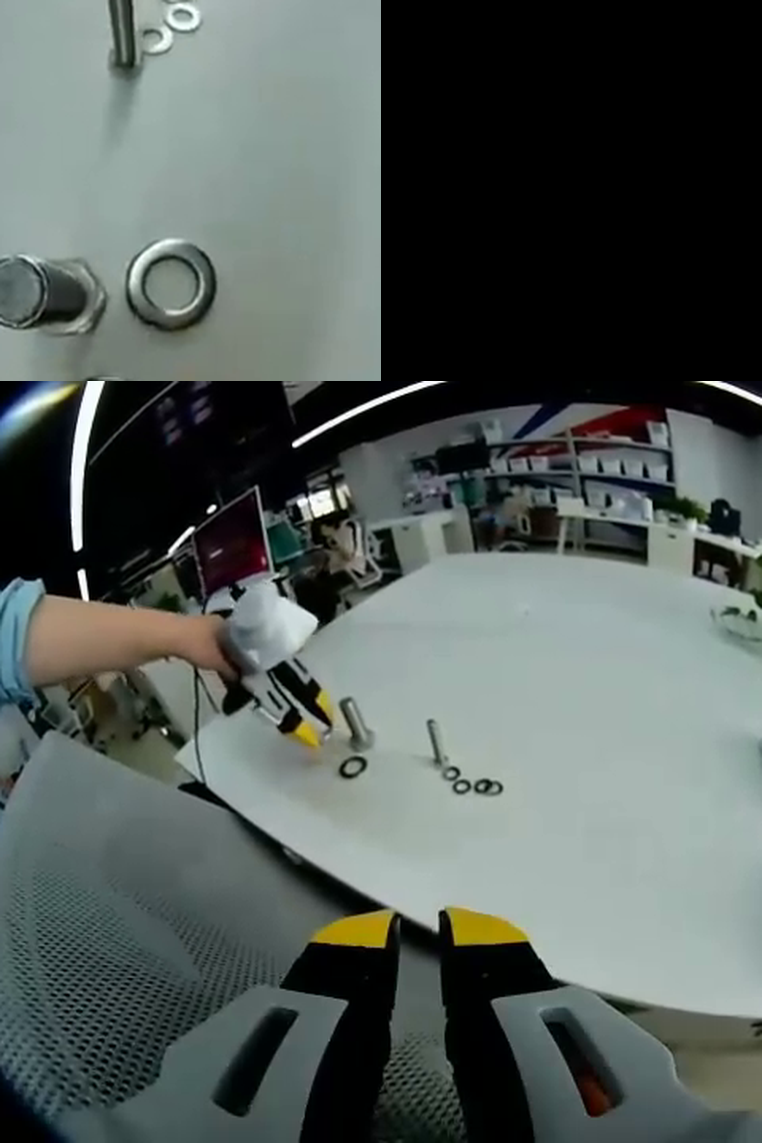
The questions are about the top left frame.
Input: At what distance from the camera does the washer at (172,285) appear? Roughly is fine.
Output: 0.16 metres
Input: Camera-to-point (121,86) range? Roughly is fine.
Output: 0.19 metres
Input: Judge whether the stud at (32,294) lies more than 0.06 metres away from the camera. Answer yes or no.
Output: yes
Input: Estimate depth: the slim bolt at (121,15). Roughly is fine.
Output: 0.15 metres
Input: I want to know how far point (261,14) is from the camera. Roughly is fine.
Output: 0.21 metres
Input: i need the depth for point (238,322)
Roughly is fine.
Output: 0.16 metres
